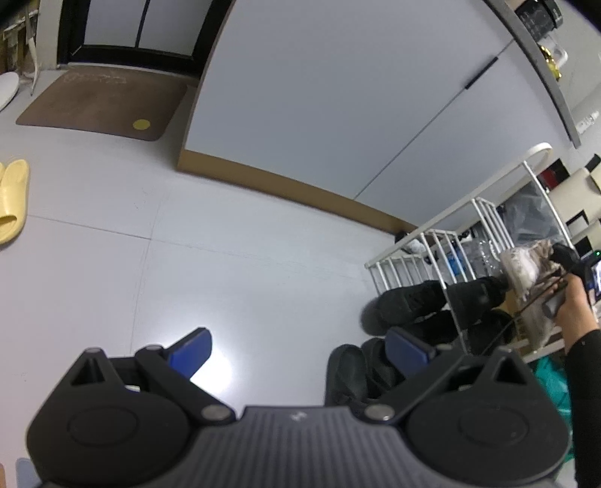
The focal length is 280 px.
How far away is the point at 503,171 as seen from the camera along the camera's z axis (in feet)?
1.544

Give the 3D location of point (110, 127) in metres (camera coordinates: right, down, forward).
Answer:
(-0.550, -0.403, 0.600)

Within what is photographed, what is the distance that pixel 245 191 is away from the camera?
0.726 metres

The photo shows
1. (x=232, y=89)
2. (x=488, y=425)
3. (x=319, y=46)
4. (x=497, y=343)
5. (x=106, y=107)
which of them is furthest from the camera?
(x=106, y=107)

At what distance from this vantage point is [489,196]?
741 mm

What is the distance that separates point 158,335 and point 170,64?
95.0cm

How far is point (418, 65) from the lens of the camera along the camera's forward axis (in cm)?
39.8

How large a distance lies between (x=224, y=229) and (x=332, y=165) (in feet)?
1.012

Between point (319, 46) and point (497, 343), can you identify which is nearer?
point (319, 46)

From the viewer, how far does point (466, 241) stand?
0.898 m

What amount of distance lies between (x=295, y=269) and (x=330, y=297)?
11.4 cm

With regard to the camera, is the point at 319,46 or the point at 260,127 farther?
the point at 260,127

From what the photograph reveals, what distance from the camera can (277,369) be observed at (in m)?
0.548

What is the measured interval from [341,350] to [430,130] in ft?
1.825

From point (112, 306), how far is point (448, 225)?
99.8cm

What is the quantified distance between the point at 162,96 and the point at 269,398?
96.6cm

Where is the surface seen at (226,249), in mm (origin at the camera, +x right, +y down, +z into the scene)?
(-164, -33, 620)

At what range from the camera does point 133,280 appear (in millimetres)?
486

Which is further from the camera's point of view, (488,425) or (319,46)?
(319,46)

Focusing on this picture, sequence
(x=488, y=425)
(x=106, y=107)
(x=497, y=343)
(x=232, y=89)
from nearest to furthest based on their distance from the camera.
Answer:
1. (x=488, y=425)
2. (x=232, y=89)
3. (x=497, y=343)
4. (x=106, y=107)

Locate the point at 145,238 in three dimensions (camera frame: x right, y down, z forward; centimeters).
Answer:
(-33.3, -5.6, 53.6)

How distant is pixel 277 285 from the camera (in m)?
0.642

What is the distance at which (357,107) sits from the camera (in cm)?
50.3
